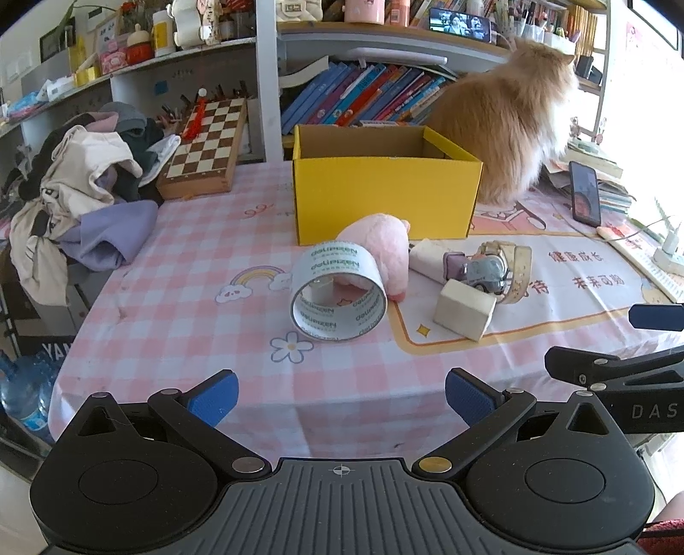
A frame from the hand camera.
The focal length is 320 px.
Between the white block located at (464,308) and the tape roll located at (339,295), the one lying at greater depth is the tape roll.
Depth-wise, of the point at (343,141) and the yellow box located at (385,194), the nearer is the yellow box located at (385,194).
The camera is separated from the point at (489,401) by 9.5 cm.
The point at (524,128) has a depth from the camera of 46.1 cm.
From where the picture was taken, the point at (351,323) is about 30.1 cm away.
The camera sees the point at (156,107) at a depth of 73.1 cm.
